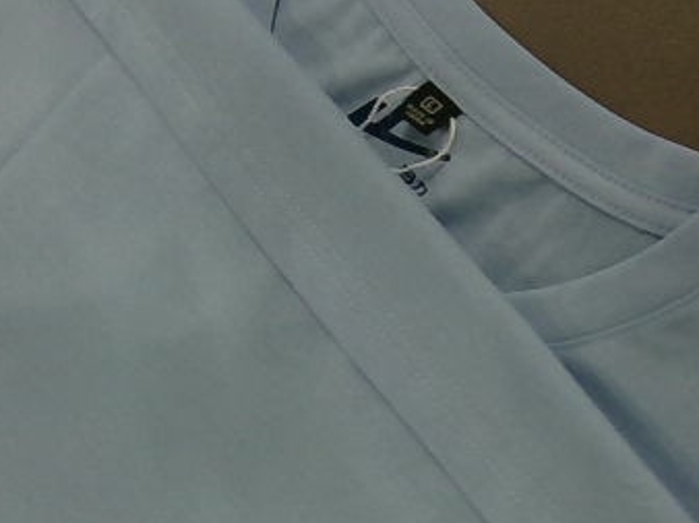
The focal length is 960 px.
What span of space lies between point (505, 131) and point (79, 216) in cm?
15.3

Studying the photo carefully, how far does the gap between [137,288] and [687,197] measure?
0.179m

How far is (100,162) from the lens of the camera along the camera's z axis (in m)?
0.340

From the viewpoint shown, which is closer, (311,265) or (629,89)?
(629,89)

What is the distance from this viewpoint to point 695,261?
0.263 m

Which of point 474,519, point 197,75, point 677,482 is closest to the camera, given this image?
point 677,482

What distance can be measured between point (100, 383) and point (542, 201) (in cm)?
16.2

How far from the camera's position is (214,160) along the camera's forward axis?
1.058 feet

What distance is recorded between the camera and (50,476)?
1.097ft

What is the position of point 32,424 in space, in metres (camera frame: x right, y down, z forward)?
(-0.113, 0.058, 0.340)

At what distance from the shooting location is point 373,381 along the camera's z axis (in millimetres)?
294

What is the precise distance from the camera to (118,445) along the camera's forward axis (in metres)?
0.326

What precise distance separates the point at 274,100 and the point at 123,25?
0.067 meters

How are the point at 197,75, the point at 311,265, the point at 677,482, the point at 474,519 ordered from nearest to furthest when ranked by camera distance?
1. the point at 677,482
2. the point at 474,519
3. the point at 311,265
4. the point at 197,75

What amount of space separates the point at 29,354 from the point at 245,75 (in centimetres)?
12.5

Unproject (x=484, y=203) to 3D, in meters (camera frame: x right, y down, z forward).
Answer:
(0.040, -0.017, 0.286)

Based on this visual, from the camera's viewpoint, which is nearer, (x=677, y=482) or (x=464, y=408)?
(x=677, y=482)

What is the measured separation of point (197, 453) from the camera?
31.5cm

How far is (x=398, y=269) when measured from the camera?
29.3cm

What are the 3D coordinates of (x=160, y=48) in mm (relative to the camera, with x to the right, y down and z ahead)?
(-65, -72, 335)

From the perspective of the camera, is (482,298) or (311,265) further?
(311,265)

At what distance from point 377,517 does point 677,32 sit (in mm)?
166

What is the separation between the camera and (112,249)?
33.3 cm
